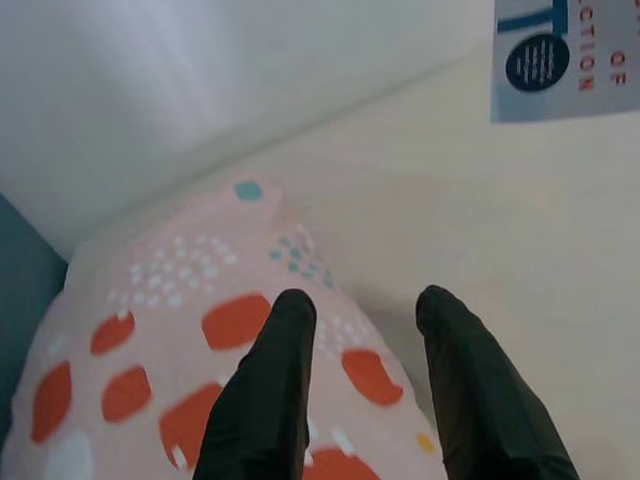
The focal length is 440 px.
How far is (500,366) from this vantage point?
7.2 cm

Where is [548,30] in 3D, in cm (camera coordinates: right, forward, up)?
(13.5, 25.5, 12.3)

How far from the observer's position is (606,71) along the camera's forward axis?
0.776 ft

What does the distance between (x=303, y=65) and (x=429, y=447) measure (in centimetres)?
73.4

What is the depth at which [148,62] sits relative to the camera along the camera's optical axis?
2.428 ft

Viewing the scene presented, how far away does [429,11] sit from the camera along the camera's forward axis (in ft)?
2.83

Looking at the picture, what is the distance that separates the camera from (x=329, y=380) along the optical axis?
0.31 metres

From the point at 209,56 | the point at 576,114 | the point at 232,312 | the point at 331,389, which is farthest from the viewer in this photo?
the point at 209,56

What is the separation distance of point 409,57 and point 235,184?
53.6 centimetres

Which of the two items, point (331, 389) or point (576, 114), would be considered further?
point (331, 389)

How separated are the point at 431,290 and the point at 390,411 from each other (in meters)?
0.22

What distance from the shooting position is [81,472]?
0.938ft

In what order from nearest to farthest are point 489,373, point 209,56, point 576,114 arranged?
point 489,373
point 576,114
point 209,56

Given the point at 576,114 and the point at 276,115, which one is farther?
the point at 276,115

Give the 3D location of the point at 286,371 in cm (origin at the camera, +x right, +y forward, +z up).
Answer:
(-0.6, 7.3, -2.2)

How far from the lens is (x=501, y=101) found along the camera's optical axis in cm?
26.9

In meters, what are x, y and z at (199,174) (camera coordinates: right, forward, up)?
(-0.235, 0.868, 0.128)

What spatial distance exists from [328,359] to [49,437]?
0.686ft

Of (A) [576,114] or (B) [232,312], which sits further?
(B) [232,312]

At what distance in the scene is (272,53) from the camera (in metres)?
0.81

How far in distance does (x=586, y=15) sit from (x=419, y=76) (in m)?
0.72

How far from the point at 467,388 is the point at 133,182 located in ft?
2.81

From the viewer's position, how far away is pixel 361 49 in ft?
2.81
